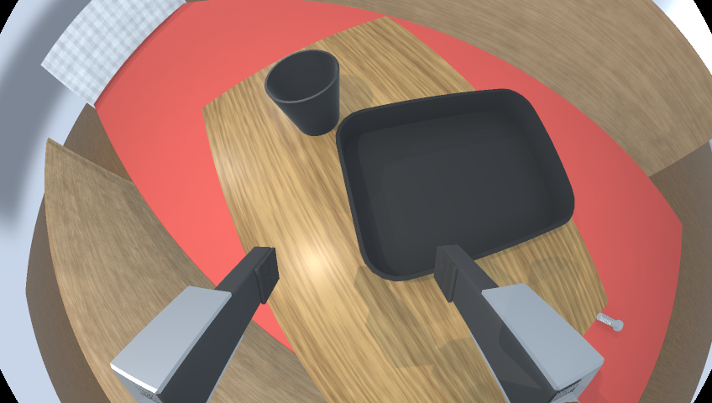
Q: Q: in the gripper frame, how should the end effector translate to align with the cup at x=305, y=83? A rough figure will do.
A: About 70 mm to the left and 161 mm up.
Q: What's the distance between the gripper's fingertips and the tray at x=449, y=179? A rough figure will do.
A: Close to 200 mm.
Q: Straight-line distance, gripper fingertips to the bolt at x=605, y=318? A rough figure will do.
A: My estimate: 396 mm.
Q: Please tell me if, in the camera image, the end effector must shift up or down to be aimed at the surface at x=369, y=158.
A: Go up.
